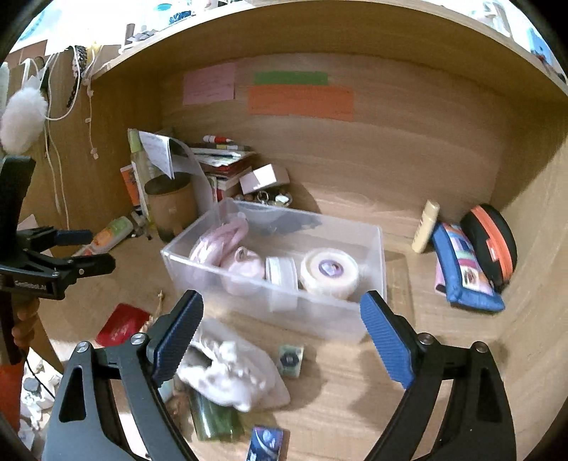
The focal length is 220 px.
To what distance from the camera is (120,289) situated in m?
0.272

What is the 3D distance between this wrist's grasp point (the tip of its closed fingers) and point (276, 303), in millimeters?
93

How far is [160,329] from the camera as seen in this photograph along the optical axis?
7.2 centimetres

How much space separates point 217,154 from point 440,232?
42.8cm

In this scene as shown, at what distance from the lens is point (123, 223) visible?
0.380m

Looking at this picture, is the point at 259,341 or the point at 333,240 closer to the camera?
the point at 259,341

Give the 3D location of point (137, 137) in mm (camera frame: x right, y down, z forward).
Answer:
(-265, -184, 313)

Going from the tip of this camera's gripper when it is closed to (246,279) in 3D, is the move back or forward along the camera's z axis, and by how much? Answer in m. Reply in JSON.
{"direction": "forward", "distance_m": 0.080}

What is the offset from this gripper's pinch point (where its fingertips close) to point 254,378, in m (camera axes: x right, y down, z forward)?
(-0.020, 0.071, 0.010)

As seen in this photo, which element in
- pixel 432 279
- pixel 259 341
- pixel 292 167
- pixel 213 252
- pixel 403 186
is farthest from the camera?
pixel 292 167

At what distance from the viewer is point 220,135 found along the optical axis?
43.5cm

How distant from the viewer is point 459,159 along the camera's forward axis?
279mm

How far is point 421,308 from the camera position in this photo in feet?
0.834

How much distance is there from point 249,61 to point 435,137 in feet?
1.226

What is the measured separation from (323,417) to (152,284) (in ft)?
0.955

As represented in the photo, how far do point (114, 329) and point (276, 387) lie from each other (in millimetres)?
218

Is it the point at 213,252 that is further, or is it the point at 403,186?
the point at 403,186

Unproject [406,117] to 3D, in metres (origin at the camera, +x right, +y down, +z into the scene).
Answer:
(0.216, -0.204, 0.289)

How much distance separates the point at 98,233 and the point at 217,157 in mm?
319

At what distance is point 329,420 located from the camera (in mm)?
147

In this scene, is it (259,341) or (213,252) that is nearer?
(259,341)

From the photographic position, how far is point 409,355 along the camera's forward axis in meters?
0.058

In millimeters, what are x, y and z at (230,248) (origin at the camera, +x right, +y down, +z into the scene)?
(-65, 15, 278)

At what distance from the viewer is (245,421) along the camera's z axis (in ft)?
0.485

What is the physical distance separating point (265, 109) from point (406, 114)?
0.264 m

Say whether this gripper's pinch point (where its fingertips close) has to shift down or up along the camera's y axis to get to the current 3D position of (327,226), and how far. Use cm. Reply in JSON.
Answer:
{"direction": "up", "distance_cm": 5.0}

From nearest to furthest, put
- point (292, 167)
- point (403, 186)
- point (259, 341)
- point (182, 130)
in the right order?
point (259, 341) < point (403, 186) < point (292, 167) < point (182, 130)
